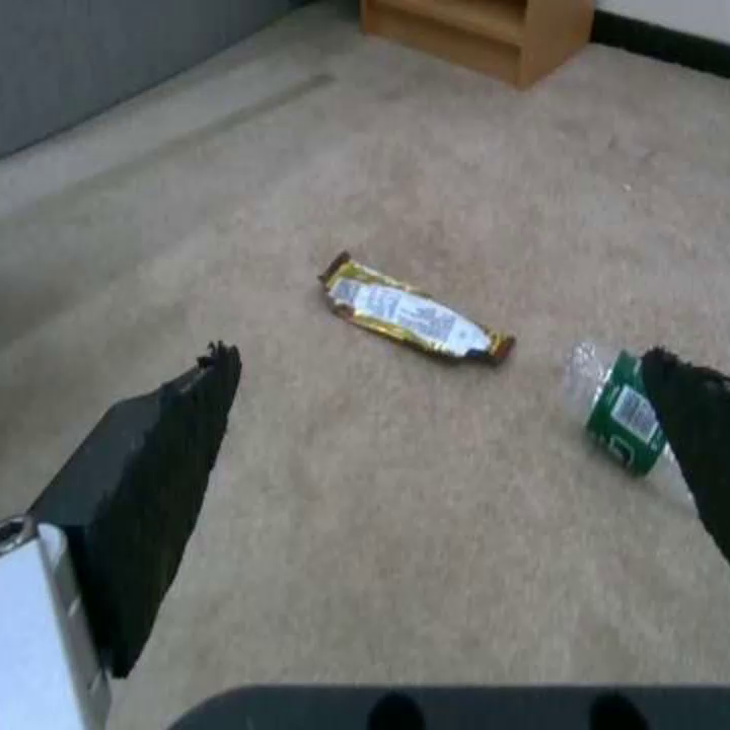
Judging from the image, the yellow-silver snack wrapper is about 8 inches long.
